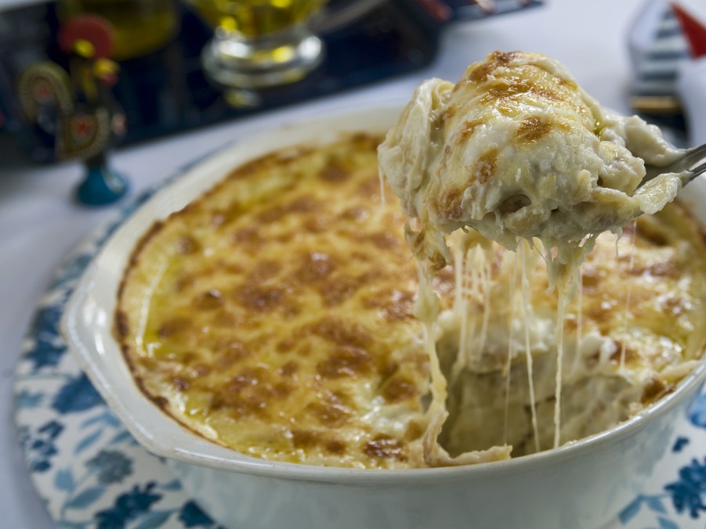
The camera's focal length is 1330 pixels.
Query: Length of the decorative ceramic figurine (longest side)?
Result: 3.5 inches
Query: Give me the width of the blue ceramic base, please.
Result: 1.0 inches
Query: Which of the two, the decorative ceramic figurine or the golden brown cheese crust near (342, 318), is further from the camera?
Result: the decorative ceramic figurine
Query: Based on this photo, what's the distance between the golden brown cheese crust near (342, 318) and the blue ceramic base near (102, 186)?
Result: 7.4 inches
